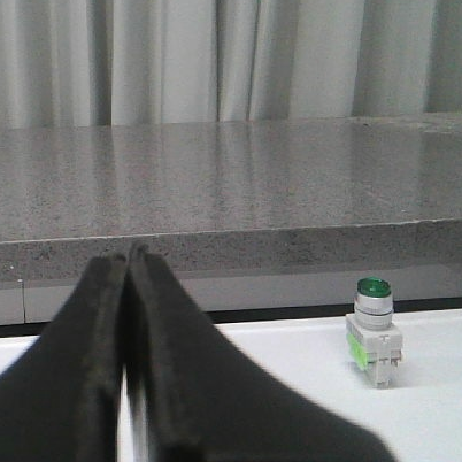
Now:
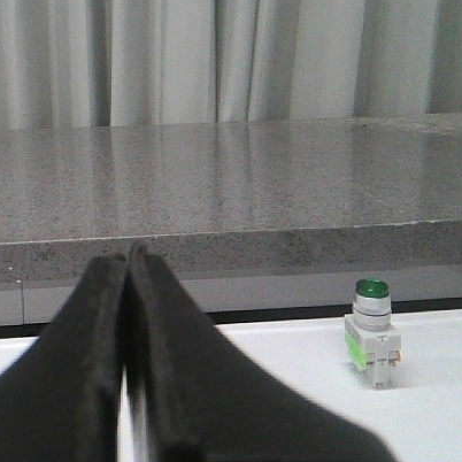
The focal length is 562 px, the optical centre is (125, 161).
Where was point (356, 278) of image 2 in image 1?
[358, 277]
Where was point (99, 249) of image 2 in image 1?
[100, 248]
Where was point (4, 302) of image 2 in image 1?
[5, 301]
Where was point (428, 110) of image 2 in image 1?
[428, 110]
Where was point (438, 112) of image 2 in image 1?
[438, 111]
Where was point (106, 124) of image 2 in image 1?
[107, 123]
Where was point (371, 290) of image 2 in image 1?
[373, 289]
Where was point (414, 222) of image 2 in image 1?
[416, 221]
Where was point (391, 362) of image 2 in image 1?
[393, 362]
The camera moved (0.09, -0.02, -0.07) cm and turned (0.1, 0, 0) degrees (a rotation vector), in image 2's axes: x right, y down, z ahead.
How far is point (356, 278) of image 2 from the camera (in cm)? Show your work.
Match in image 1: (358, 277)
Lens distortion: small
With the camera's turn undone = (358, 277) rotated by (-0.1, 0, 0) degrees = (358, 278)
Shift in x = 358 - 356 = 2 px, too small to triangulate
Estimated depth ≈ 55.0 cm
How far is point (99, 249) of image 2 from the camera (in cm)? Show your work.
Match in image 1: (100, 248)
Lens distortion: small
With the camera's turn undone = (100, 248) rotated by (-0.1, 0, 0) degrees = (100, 249)
Shift in x = 100 - 99 = 1 px, too small to triangulate
Estimated depth ≈ 52.1 cm
